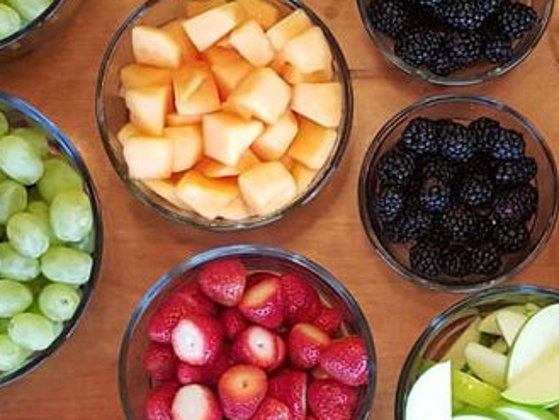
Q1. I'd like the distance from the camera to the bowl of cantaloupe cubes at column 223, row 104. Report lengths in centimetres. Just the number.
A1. 109.5

